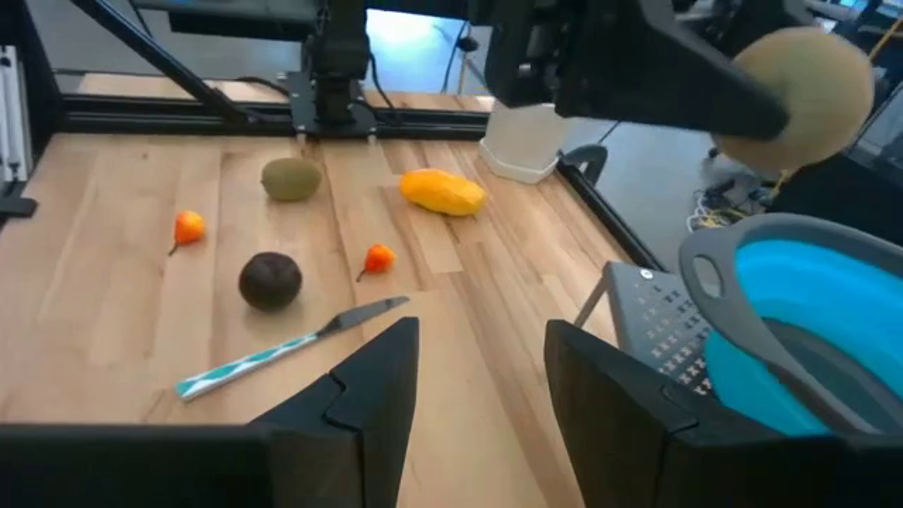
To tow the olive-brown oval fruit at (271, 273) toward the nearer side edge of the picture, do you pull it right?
no
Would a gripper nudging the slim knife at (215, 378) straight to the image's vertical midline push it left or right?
right
